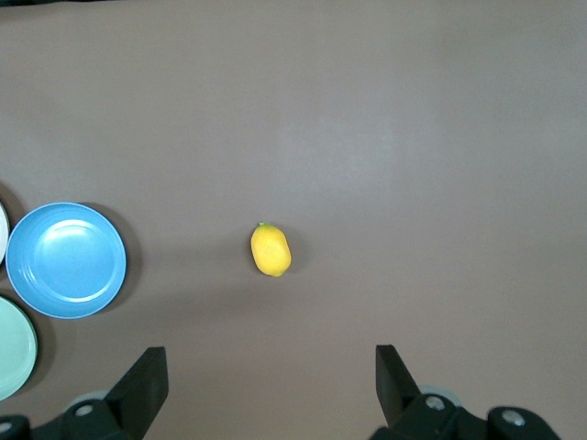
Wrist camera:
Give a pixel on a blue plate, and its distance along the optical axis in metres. (67,261), 0.600 m
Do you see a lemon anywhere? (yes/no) yes
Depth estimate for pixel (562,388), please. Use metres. 0.653
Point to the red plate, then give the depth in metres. not in the image
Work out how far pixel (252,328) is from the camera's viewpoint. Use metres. 0.630
